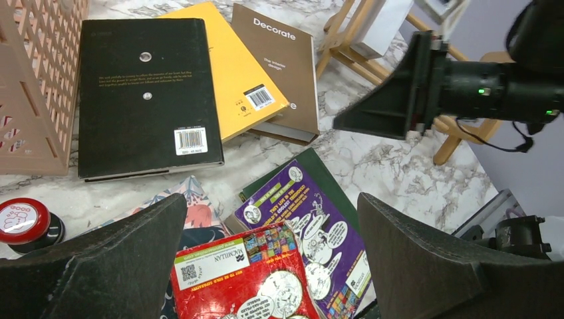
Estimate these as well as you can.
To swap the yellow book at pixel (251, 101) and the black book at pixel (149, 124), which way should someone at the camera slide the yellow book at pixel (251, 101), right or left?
left
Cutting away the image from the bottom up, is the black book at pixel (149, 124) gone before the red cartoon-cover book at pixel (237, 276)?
no
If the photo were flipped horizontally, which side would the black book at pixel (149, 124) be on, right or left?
right
